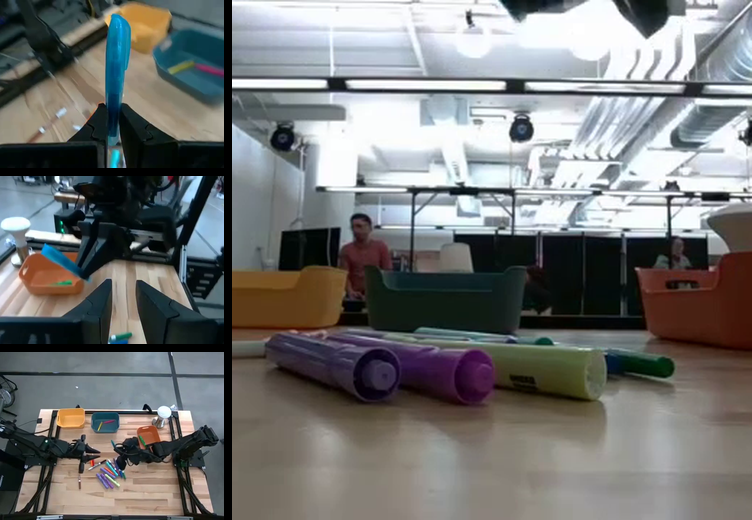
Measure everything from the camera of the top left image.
The blue marker near (116, 65) is at a depth of 9.5 centimetres.
From the look of it, the surface at (205, 16) is 205.3 centimetres from the camera.
Along the camera's viewing axis, the surface at (99, 59) is 55.0 centimetres out.
Between the surface at (205, 135) and the surface at (151, 10), the object deeper in the scene is the surface at (151, 10).
